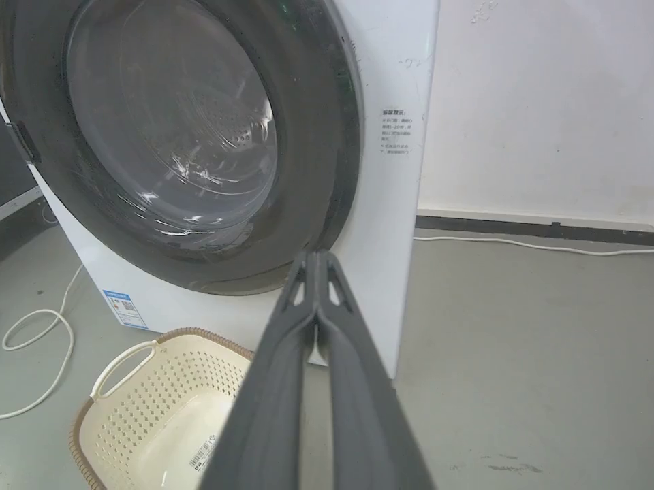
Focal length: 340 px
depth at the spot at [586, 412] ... 57cm
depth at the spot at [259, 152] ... 43cm
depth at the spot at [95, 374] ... 66cm
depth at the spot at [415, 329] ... 74cm
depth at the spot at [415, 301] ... 80cm
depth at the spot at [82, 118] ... 44cm
